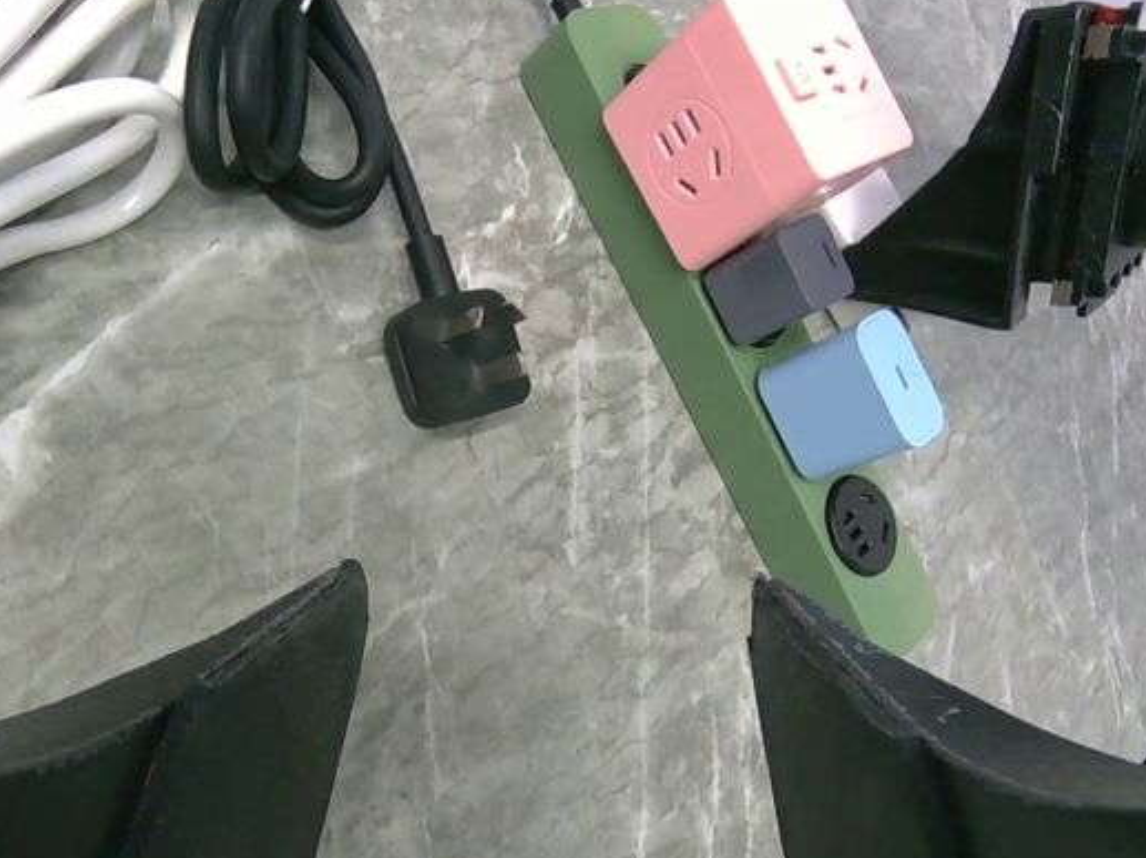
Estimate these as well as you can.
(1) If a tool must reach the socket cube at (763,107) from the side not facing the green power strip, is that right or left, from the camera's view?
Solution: Right.
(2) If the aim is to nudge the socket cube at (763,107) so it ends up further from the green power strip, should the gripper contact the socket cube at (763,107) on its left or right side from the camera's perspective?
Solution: Left.
